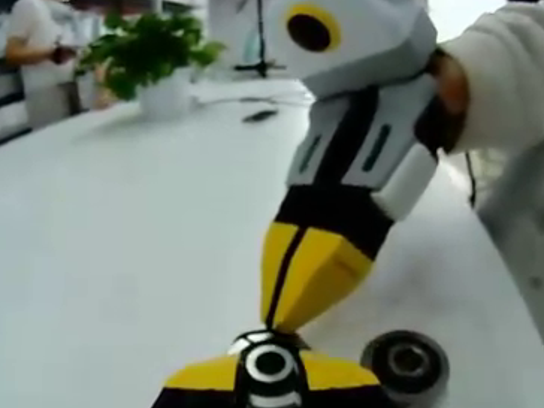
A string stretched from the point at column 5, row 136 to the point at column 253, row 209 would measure 92.9 inches.
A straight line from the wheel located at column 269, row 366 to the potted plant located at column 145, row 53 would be 29.1 inches long.
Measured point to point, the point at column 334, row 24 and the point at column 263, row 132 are 17.2 inches apart.
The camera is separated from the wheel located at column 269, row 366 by 4.7 inches.
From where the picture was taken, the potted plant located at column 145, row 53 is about 25.4 inches away.
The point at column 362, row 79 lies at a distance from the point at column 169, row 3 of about 159.3 inches.
